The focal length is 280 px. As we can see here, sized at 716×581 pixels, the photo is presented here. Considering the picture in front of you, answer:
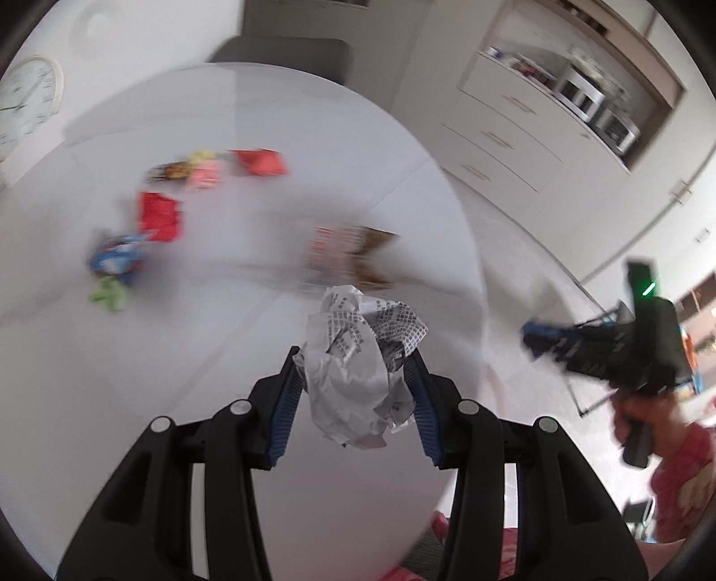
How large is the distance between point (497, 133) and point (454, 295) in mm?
1671

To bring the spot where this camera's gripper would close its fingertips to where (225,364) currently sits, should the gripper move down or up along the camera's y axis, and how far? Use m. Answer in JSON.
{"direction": "down", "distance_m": 0.028}

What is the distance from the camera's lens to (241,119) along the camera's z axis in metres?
0.39

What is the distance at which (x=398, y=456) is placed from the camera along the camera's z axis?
209mm

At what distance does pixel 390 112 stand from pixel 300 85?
4.793ft

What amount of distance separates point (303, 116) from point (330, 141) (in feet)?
0.33

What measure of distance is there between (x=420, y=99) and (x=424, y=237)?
170.6 cm

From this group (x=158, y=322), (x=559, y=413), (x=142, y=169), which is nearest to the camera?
(x=158, y=322)

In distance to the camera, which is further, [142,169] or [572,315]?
[572,315]

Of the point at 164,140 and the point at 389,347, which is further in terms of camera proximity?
the point at 164,140

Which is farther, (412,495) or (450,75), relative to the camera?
(450,75)

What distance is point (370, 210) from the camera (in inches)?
13.42

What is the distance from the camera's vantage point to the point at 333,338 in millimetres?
104

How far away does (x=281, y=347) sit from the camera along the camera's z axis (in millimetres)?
234

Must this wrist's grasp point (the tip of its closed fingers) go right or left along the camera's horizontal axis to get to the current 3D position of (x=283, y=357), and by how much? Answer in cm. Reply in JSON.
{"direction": "left", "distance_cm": 6.1}

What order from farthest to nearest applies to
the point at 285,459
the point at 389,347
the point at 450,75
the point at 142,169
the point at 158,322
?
the point at 450,75, the point at 142,169, the point at 158,322, the point at 285,459, the point at 389,347

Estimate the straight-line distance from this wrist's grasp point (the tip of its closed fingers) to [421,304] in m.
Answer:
0.18

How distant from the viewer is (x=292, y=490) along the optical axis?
0.18 meters

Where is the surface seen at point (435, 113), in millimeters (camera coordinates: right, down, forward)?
(550, -1190, 1510)

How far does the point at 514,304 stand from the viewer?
137.0 centimetres

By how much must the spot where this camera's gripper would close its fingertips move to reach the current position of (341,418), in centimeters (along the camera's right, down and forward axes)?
(-0.4, 1.0, -4.0)

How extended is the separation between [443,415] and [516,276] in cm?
171.3

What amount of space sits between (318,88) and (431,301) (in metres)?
0.56

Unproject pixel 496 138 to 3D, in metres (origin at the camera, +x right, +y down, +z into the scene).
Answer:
(0.919, -0.982, 1.401)

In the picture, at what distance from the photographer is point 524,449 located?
6.0 cm

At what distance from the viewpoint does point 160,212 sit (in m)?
0.21

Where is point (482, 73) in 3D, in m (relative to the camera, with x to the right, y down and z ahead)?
(0.776, -1.314, 1.128)
